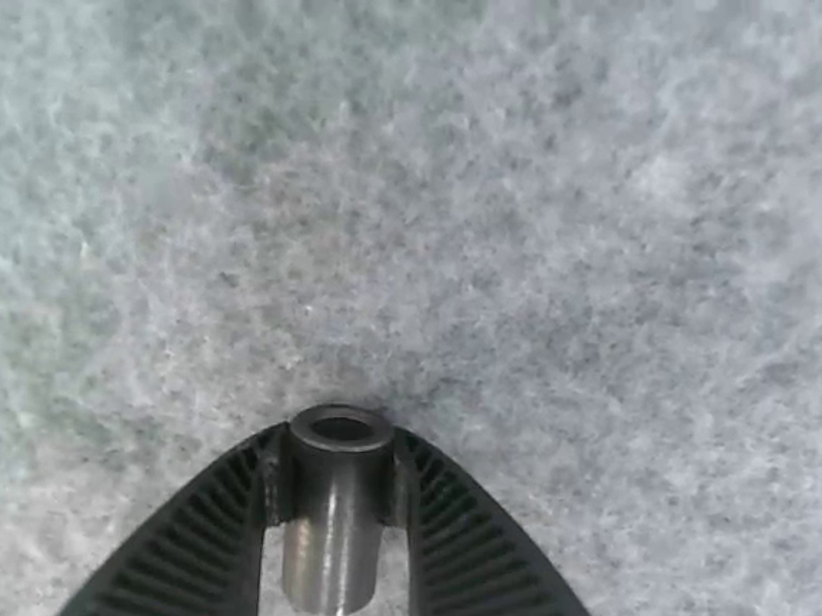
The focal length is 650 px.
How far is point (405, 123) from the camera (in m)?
0.107
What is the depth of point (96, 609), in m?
0.081
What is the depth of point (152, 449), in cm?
13.0
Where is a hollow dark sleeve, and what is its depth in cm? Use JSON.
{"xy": [333, 530], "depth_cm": 11.2}
